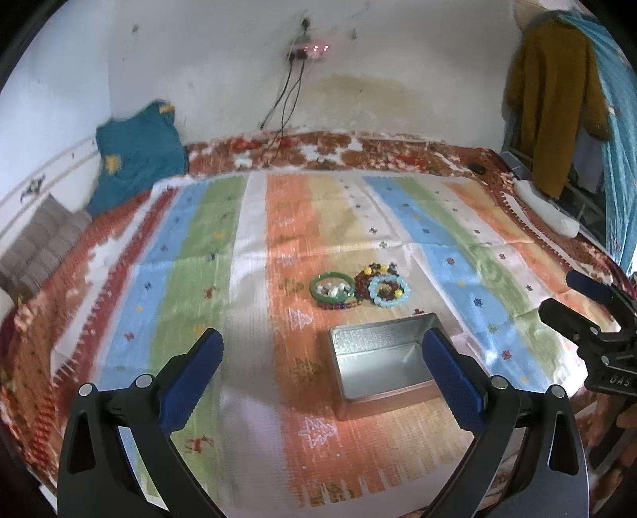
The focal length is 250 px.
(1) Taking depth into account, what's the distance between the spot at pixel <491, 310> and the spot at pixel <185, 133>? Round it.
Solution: ~129 centimetres.
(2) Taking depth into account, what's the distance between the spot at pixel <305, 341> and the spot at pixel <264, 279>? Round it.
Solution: ~14 centimetres.
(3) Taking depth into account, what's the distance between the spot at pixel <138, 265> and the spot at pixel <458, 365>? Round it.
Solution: ~55 centimetres.
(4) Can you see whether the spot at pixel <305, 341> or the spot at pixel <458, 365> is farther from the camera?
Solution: The spot at pixel <305, 341>.
